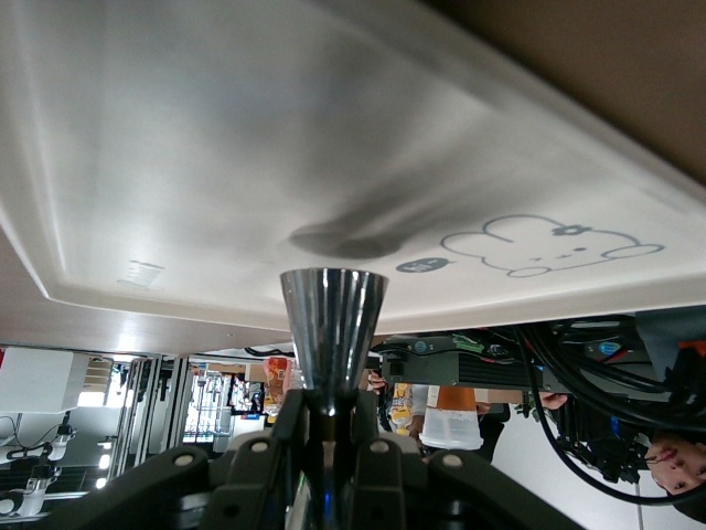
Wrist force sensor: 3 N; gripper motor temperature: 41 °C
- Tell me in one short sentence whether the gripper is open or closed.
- The gripper is closed around a shiny metal object.
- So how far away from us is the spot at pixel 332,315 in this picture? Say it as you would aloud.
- One hundred thirty-nine millimetres.
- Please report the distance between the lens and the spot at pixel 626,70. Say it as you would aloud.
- Sixty-nine millimetres.
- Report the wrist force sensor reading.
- 3 N
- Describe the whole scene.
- The view appears upside down, with a black gripper holding a shiny, flared metal object near a large white tray that has a cartoon outline on it. Behind it is a cluttered indoor workspace with black cables, metal posts and assorted items. Part of a person's face is visible near the right edge.
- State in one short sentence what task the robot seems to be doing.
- The gripper seems to be moving a shiny metal jigger-like cup over a white tray.
